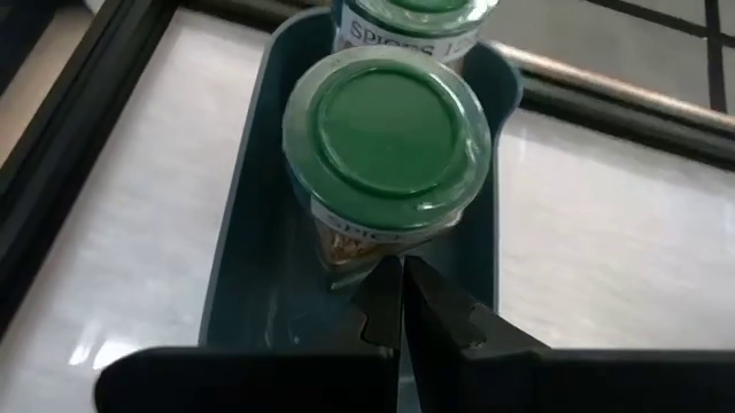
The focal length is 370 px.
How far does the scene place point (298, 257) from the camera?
0.175 metres

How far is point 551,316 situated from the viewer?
0.617 feet

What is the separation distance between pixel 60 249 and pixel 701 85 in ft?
5.299

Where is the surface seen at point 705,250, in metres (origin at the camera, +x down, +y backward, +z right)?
(0.024, -0.213, 0.194)

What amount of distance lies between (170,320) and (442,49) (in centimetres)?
15.5

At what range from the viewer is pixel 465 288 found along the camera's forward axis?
164 mm

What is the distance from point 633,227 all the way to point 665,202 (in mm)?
30

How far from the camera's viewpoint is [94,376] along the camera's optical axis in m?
0.153

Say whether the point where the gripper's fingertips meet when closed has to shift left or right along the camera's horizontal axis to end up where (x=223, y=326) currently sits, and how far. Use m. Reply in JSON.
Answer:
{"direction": "left", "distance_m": 0.061}

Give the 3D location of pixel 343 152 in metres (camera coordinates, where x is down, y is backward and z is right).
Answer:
(-0.012, -0.076, -0.005)

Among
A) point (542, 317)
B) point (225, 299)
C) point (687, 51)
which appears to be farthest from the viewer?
point (687, 51)

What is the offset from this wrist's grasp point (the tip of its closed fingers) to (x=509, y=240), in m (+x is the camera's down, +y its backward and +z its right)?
(-0.003, -0.087, 0.064)

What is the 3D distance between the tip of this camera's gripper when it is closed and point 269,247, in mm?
80

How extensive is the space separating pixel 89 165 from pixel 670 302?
30.6 centimetres

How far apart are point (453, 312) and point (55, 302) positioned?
0.580ft

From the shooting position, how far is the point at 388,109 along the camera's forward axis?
0.080m

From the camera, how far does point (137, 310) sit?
0.163 meters

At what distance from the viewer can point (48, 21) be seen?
19.2cm

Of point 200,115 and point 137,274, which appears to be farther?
point 200,115

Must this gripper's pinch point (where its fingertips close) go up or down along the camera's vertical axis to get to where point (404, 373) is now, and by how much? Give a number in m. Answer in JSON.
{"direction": "down", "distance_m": 0.053}

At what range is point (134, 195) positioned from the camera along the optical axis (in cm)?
17.7

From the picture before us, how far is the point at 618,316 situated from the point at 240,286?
0.189 m

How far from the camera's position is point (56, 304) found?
15.9 cm

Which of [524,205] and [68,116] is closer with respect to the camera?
[68,116]

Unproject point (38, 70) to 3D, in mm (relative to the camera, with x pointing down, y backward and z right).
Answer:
(-69, -183, -165)

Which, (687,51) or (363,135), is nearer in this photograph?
(363,135)

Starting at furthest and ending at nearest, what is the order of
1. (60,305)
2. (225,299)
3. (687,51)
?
(687,51)
(60,305)
(225,299)
